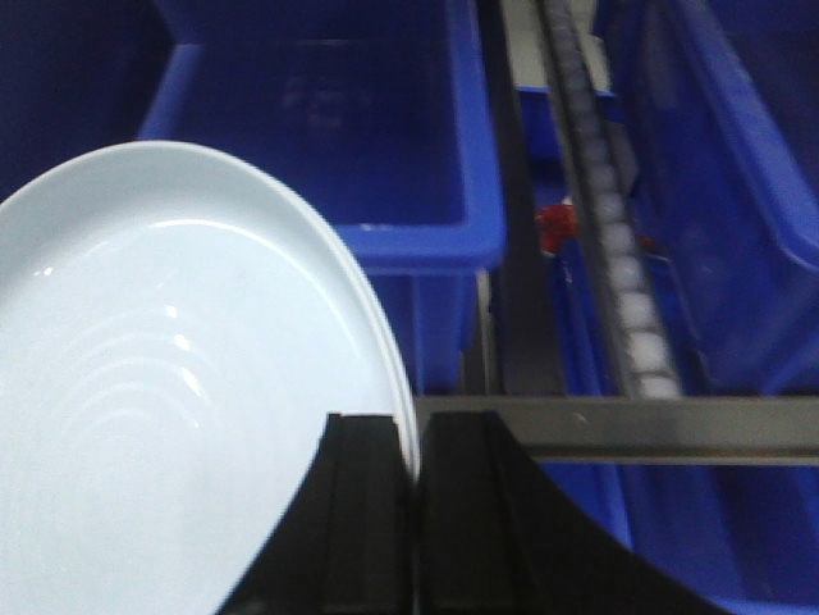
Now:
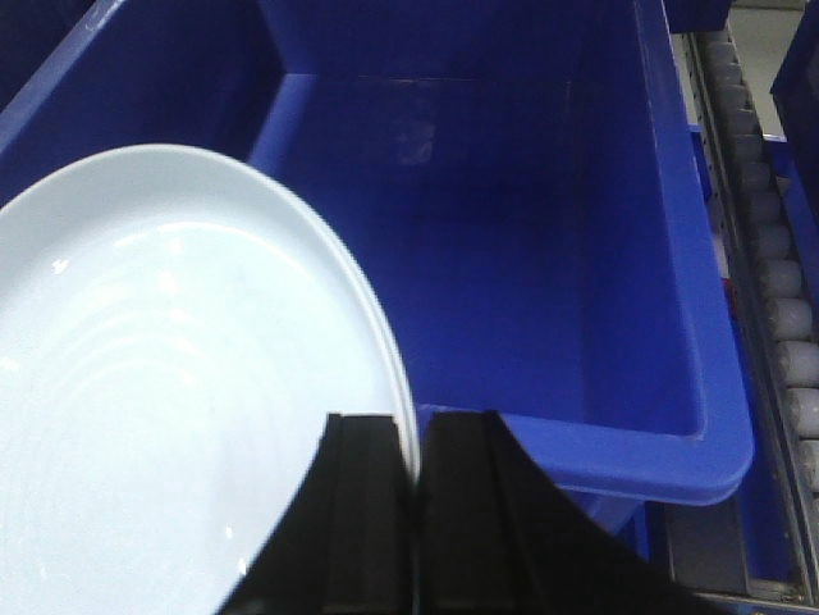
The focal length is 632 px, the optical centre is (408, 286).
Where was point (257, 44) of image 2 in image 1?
[146, 16]
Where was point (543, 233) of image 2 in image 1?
[401, 152]
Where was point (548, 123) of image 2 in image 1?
[408, 68]
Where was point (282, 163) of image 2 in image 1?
[174, 115]
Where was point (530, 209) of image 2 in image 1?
[391, 134]
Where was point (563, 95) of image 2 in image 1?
[421, 46]
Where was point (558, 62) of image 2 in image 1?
[414, 17]
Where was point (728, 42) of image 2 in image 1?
out of view
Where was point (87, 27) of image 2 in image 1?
out of view
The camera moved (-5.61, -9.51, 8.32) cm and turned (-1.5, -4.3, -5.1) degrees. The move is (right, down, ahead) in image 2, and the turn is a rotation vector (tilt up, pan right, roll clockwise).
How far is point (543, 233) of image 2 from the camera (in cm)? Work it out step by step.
Same point in image 1: (401, 152)
Lens distortion: small
Without the rotation = (401, 152) rotated by (1.5, 4.3, 5.1) degrees = (461, 136)
Parallax in y = 136 - 233 = -97 px
Pixels from centre = 136 - 286 = -150 px
Depth = (focal length · move down - pixels from centre · move ahead) / parallax = (632 · (-9.51) - (-150) · 8.32) / (-97) = (-6010.32 - (-1248)) / (-97) = -4762.32 / (-97) = 49.1 cm
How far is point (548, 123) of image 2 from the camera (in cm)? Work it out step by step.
Same point in image 1: (408, 68)
Lens distortion: small
Without the rotation = (408, 68) rotated by (1.5, 4.3, 5.1) degrees = (476, 51)
Parallax in x = 476 - 548 = -72 px
Pixels from centre = 476 - 408 = 68 px
Depth = (focal length · move right - pixels from centre · move ahead) / parallax = (632 · (-5.61) - 68 · 8.32) / (-72) = (-3545.52 - 565.76) / (-72) = -4111.28 / (-72) = 57.1 cm
